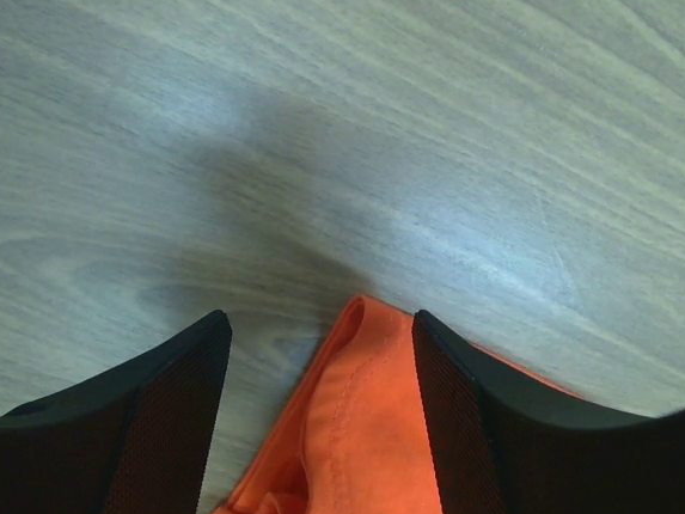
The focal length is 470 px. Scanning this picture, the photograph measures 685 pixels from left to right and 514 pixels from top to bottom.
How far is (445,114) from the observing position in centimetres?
16.4

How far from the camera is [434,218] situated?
17.1 centimetres

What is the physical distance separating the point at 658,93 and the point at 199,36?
16.8cm

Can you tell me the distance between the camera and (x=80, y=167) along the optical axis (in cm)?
14.6

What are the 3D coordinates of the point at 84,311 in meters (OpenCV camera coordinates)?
(-0.086, 0.018, 0.154)

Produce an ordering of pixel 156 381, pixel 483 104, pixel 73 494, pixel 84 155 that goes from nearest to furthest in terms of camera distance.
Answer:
pixel 73 494 < pixel 156 381 < pixel 84 155 < pixel 483 104

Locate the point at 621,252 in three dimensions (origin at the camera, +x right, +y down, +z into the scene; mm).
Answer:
(112, -2, 188)

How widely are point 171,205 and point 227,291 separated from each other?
0.113ft

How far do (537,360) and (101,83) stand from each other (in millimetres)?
188

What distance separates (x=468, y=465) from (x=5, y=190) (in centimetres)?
15.2

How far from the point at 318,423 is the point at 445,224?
0.085 metres

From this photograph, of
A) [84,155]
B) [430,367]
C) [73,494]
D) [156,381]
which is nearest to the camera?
[73,494]

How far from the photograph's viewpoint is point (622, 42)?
171 millimetres

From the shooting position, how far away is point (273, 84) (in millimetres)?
152

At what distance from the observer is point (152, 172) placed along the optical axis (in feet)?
0.492

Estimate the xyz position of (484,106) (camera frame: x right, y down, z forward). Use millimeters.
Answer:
(50, -53, 166)

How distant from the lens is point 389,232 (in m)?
0.169

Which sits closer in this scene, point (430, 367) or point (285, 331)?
point (430, 367)

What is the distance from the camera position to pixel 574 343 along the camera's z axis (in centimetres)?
19.3

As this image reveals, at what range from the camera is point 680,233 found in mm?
192

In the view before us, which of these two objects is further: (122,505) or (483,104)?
(483,104)

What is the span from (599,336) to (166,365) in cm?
17.4

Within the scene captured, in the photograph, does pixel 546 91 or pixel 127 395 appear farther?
pixel 546 91
